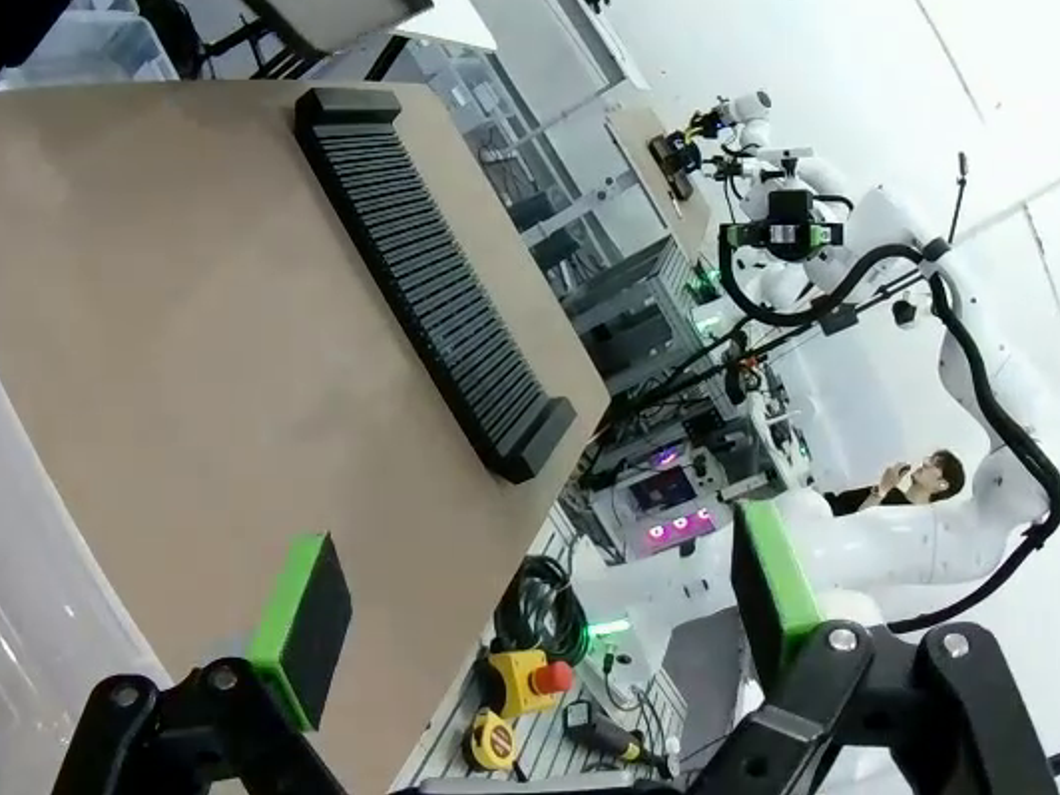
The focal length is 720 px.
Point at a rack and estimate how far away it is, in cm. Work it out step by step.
Pixel: (431, 279)
Opposite edges: (328, 88), (544, 467)
Span in the image = sqrt((544 - 328)^2 + (467 - 88)^2) = 436 px
Actual span: about 48.5 cm
Depth = focal length * actual span / span in the image = 720 * 48.5 / 436 = 80.1 cm
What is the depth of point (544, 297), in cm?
111.8
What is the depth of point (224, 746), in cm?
9.3
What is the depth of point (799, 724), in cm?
8.4
